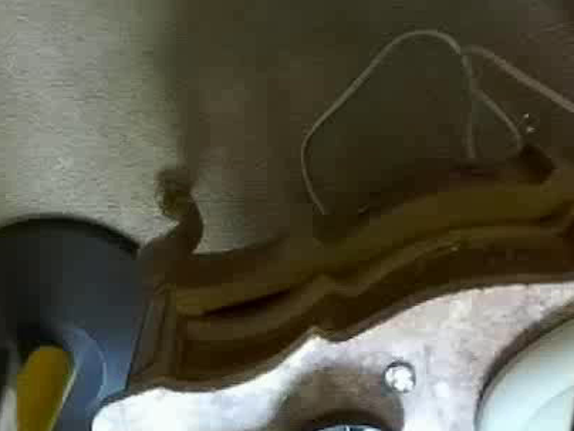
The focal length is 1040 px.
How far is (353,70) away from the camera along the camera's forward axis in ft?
3.82

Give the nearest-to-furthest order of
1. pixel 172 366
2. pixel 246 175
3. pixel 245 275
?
pixel 172 366, pixel 245 275, pixel 246 175

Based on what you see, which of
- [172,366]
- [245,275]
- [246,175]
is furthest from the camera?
[246,175]

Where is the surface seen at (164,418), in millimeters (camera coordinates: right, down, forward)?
(-84, 140, 710)

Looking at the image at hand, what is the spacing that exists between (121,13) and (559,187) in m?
0.55

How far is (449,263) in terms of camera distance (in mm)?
724

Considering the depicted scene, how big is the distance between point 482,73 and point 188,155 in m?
0.32

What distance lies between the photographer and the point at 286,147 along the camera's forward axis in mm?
1190

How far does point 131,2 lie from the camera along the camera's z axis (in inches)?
44.61

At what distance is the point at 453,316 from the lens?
700mm

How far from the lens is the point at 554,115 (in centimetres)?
118.7

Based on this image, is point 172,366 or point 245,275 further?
point 245,275

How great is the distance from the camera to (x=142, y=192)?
3.943 ft

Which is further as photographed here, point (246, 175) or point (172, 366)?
point (246, 175)

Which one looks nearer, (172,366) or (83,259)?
(172,366)

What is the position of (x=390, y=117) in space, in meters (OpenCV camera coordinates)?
(0.107, -0.105, 1.183)

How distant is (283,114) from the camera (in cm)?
117.8

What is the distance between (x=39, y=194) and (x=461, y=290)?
25.48 inches

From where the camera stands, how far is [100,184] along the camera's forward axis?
119.8 cm

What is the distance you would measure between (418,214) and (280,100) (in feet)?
1.36

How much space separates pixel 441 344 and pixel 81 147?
1.980 feet

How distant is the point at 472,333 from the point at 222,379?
0.16m

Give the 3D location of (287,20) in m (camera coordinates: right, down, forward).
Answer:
(-0.003, -0.207, 1.145)
